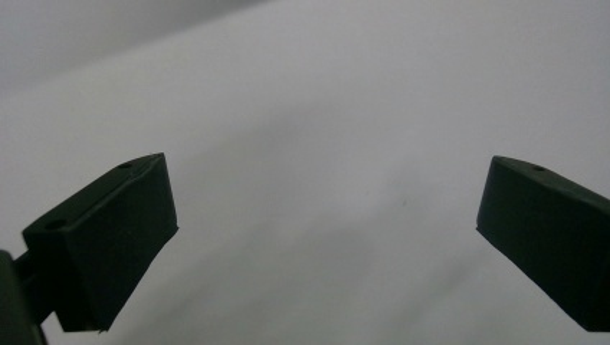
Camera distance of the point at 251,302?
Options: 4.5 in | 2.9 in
4.5 in
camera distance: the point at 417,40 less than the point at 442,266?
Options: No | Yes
No
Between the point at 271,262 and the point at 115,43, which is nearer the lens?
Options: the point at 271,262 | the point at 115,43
the point at 271,262
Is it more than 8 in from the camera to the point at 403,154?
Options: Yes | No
No
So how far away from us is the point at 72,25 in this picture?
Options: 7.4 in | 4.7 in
7.4 in
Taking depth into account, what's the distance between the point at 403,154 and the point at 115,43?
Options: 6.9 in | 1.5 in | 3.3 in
6.9 in
